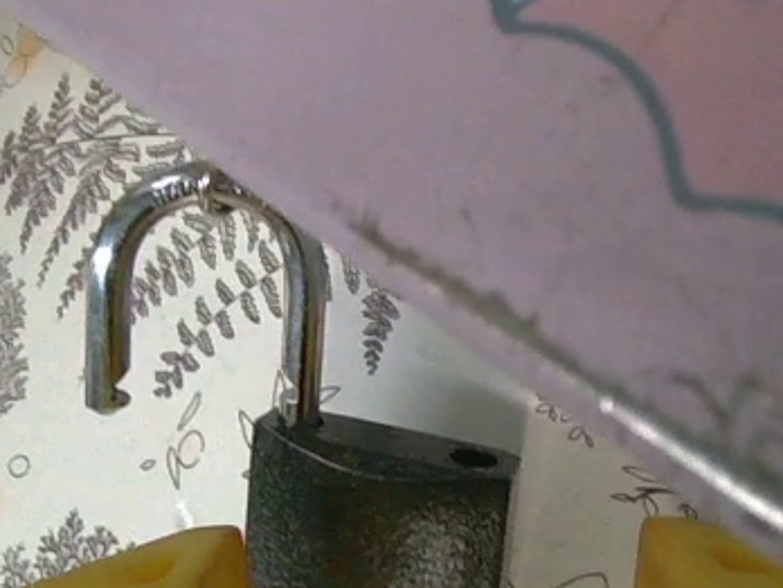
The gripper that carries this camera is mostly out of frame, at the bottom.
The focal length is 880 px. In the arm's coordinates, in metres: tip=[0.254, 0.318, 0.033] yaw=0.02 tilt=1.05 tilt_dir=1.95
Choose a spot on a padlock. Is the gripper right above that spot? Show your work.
Padlock: at (374, 521)
Where the gripper would land: (456, 571)
Offset right in the image ≈ -0.006 m
Offset up in the image ≈ 0.005 m
Image right, in the arm's axes = (cos(yaw), sin(yaw)) = (cos(0.02), sin(0.02)) = (1.000, 0.020)
Image up, in the arm's axes = (-sin(yaw), cos(yaw)) = (-0.020, 1.000)
Move = offset right * image right + offset up * image up = -0.006 * (1.000, 0.020) + 0.005 * (-0.020, 1.000) = (-0.006, 0.005) m
Target = tip + move = (0.254, 0.318) + (-0.006, 0.005) = (0.248, 0.323) m
Distance to move = sqrt((-0.006)^2 + 0.005^2) = 0.008 m
Lined up (within 0.02 m)? 0.008 < 0.02, so yes
